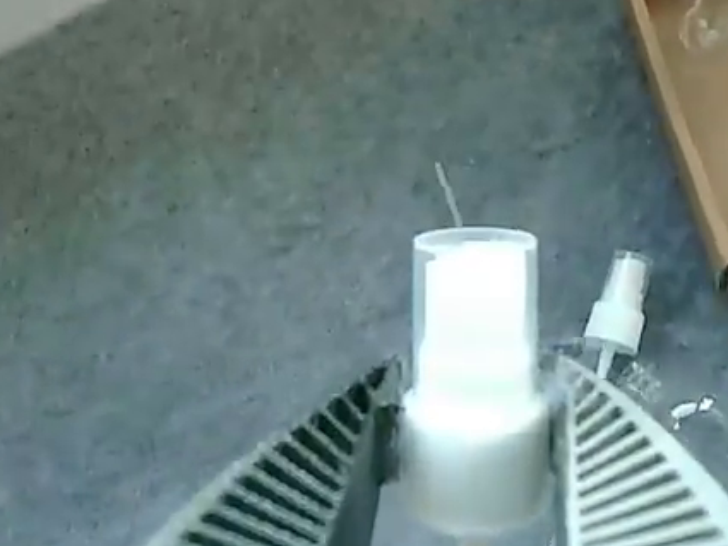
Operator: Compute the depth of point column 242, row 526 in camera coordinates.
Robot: It's 9.6 cm away.
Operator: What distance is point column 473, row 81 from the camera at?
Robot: I'd estimate 38.3 cm.
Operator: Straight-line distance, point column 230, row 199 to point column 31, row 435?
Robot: Approximately 16.0 cm.
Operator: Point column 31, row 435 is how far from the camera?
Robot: Roughly 42.3 cm.
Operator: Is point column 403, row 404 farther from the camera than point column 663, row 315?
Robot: no
